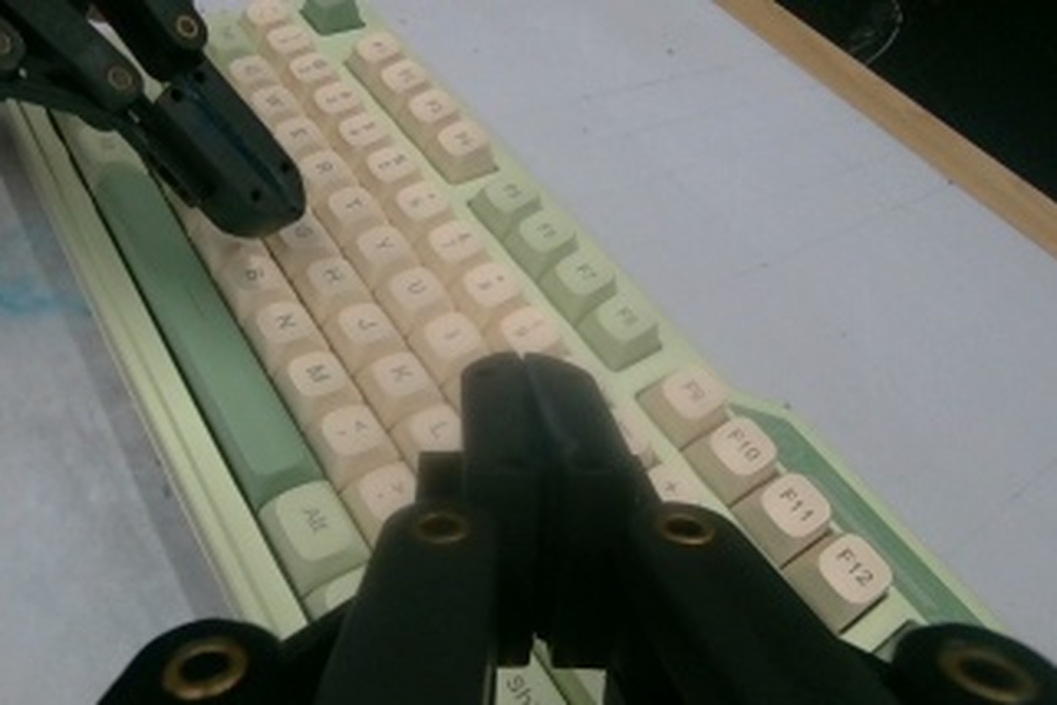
For it to be horizontally centred in the picture, the keyboard at pixel (298, 337) would have to travel to the right.
For the green spacebar versus the keyboard at pixel (298, 337) in the camera frame, the vertical direction is down.
